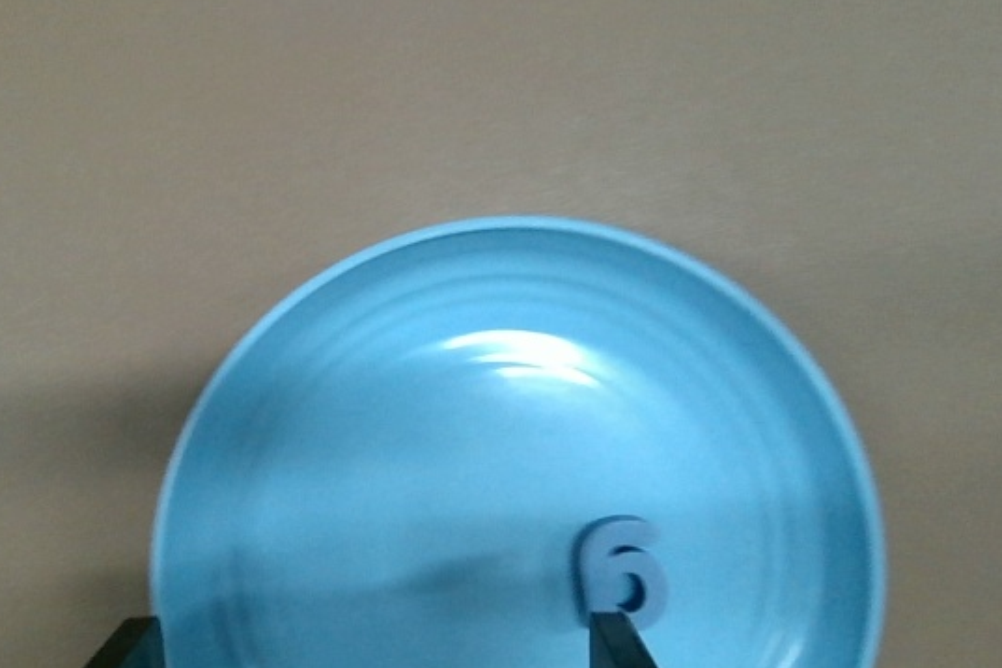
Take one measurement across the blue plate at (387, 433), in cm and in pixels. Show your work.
Actual size: about 19.2 cm
Edges: (157, 512), (877, 512)
Apparent size = 877 - 157 = 720 px
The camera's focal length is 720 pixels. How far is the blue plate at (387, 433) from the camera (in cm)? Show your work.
Distance from the camera = focal length * actual size / apparent size = 720 * 19.2 / 720 = 19.2 cm
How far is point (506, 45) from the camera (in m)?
0.211
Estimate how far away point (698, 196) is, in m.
0.213
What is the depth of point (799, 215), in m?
0.213
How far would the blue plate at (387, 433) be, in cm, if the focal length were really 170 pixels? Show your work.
Distance from the camera = focal length * actual size / apparent size = 170 * 19.2 / 720 = 4.5 cm
